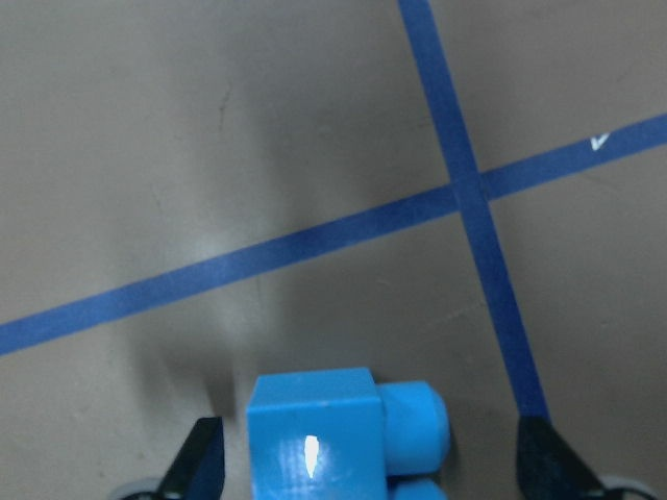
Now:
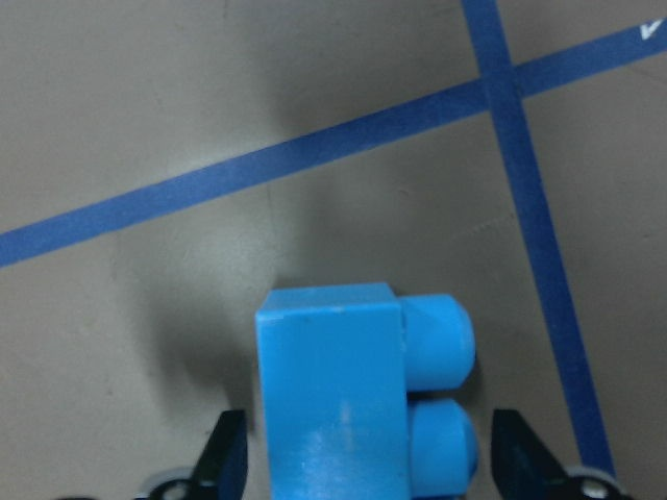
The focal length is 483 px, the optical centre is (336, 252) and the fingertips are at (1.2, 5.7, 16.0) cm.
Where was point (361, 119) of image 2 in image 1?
[343, 219]
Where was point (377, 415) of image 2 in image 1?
[360, 498]
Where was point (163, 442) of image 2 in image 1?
out of view
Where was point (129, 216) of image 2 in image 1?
[126, 307]
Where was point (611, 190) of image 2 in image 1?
[570, 281]
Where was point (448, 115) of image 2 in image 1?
[422, 215]
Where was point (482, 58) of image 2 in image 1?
[451, 166]
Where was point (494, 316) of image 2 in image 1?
[468, 396]
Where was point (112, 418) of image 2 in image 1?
out of view
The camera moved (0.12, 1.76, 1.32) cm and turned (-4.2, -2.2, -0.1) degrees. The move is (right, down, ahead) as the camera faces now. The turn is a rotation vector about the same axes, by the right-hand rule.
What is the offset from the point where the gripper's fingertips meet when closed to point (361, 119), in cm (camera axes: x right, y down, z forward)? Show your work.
In image 1: (343, 219)
Lens distortion: small
Without the rotation = (343, 219) rotated by (4.2, 2.2, 0.1) degrees = (362, 183)
Shift in y = 183 - 119 = 64 px
Pixels from centre = 183 - 252 = -69 px
Depth = (focal length * move down - pixels from centre * move ahead) / shift = (483 * 1.76 - (-69) * 1.32) / 64 = (850.08 - (-91.08)) / 64 = 941.16 / 64 = 14.7 cm
Right of the camera = (x - centre x) * depth / focal length = (361 - 336) * 14.7 / 483 = 0.8 cm
Down from the camera = (y - centre y) * depth / focal length = (119 - 252) * 14.7 / 483 = -4.0 cm
Offset = (right, down, depth) - fingertips = (0.8, -4.0, 14.7) - (1.2, 5.7, 16.0) = (-0.4, -9.7, -1.3) cm
Between the fingers? no
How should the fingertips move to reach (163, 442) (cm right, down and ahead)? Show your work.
In image 1: out of view, so can't triangulate
Depth ~ 16.1 cm
Right of the camera = (x - centre x) * depth / focal length = (163 - 336) * 16.1 / 483 = -5.8 cm
Down from the camera = (y - centre y) * depth / focal length = (442 - 252) * 16.1 / 483 = 6.3 cm
Offset = (right, down, depth) - fingertips = (-5.8, 6.3, 16.1) - (1.2, 5.7, 16.0) = (-7.0, 0.6, 0.1) cm
Between the fingers? no
